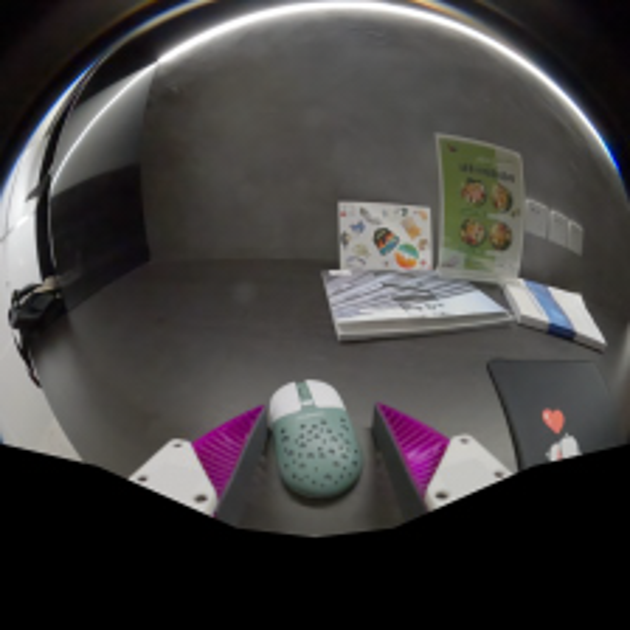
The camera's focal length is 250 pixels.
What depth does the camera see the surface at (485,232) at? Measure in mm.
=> 401 mm
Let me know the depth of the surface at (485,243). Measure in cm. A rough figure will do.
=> 41 cm
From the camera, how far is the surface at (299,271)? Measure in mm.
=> 542 mm
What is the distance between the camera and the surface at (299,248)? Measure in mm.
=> 609 mm
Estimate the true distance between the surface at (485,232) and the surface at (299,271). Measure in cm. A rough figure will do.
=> 42 cm
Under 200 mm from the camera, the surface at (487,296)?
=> nope
